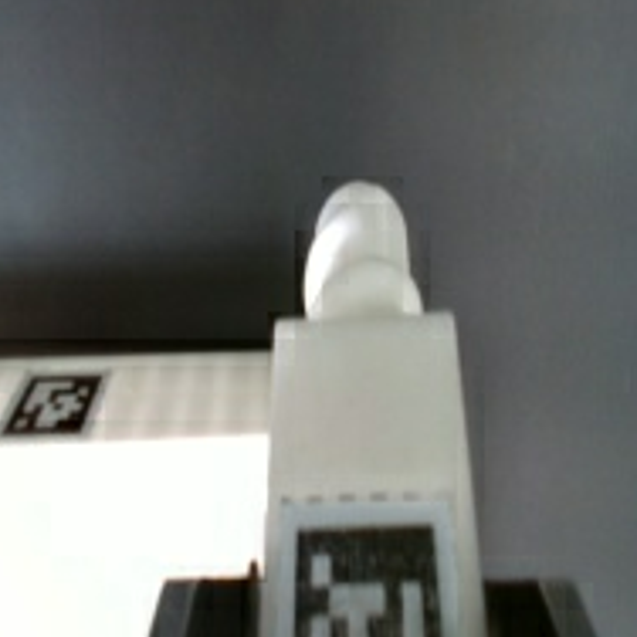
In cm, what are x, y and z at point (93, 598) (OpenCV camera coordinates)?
(-7.2, 5.1, 17.3)

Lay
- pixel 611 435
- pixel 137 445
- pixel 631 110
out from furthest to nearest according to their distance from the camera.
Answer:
pixel 611 435 → pixel 631 110 → pixel 137 445

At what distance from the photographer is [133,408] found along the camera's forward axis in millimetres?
147

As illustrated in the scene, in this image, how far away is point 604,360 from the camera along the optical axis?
0.177 metres

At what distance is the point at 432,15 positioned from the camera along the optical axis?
0.149 meters

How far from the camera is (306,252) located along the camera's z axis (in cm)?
16.0

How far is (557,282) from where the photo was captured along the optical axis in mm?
169

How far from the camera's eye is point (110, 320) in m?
0.160

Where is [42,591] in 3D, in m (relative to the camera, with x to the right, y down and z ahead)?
(-0.087, 0.049, 0.170)

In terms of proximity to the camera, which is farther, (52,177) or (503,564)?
(503,564)

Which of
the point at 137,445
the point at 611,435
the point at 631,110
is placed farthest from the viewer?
the point at 611,435

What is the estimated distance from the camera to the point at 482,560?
18.9cm

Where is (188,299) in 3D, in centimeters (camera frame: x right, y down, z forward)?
(-3.9, -0.3, 16.0)

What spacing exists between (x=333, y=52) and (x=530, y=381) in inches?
3.49

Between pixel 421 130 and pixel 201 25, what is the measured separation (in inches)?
2.50

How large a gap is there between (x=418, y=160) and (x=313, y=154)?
0.102ft

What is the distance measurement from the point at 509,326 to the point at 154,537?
0.392ft

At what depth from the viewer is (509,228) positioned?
6.46 inches

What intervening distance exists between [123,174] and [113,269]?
16mm

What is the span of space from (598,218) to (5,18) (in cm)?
17.2

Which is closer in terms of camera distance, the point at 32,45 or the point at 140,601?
the point at 32,45

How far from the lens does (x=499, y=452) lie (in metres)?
0.180

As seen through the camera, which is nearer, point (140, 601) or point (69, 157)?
point (69, 157)
